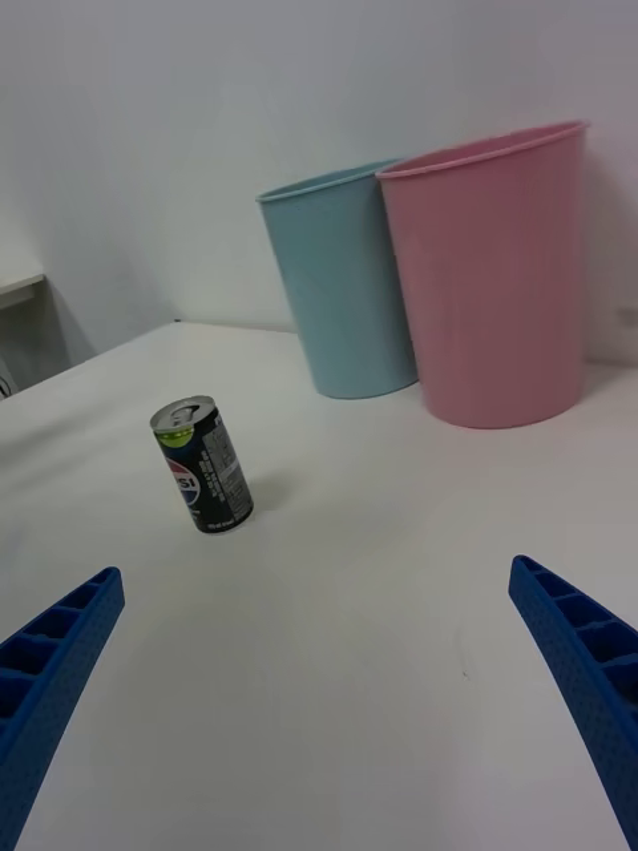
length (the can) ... 113 millimeters
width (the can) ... 51 millimeters
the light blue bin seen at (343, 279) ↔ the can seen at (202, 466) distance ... 237 millimeters
